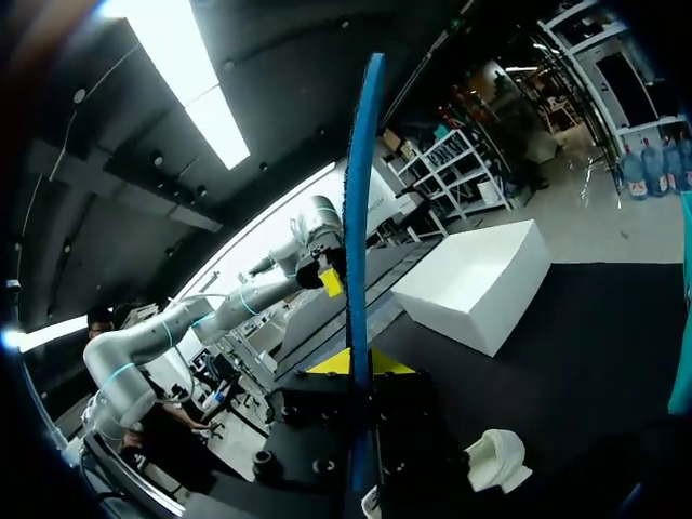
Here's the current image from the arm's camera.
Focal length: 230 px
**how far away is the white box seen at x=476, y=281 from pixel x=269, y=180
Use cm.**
492 cm

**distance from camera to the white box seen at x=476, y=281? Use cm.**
42 cm

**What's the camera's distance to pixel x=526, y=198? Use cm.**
253 cm

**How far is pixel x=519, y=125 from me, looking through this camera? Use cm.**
343 cm

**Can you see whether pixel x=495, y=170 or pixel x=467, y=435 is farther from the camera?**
pixel x=495, y=170

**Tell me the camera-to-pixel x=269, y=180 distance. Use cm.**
438 cm

